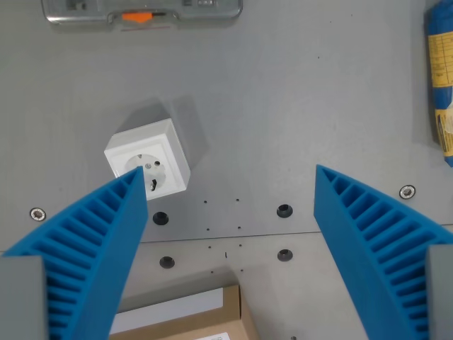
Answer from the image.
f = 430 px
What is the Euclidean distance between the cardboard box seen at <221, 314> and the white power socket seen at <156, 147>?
20.8 cm

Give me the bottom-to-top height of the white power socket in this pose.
5.0 cm

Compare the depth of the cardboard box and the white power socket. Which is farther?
The cardboard box

